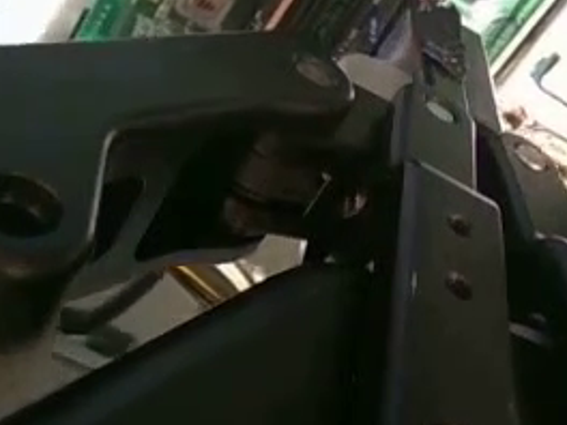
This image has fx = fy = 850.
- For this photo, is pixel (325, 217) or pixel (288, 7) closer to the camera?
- Pixel (325, 217).
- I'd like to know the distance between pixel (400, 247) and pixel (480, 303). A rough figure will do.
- 0.01m.
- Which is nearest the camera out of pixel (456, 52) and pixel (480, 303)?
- Pixel (480, 303).
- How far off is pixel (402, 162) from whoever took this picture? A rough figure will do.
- 0.10m.
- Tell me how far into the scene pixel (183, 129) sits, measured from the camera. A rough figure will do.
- 0.09m.
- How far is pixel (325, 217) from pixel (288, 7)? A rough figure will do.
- 0.09m.
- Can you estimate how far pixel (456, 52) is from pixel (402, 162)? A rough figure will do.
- 0.05m.
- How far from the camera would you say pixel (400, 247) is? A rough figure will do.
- 0.08m.
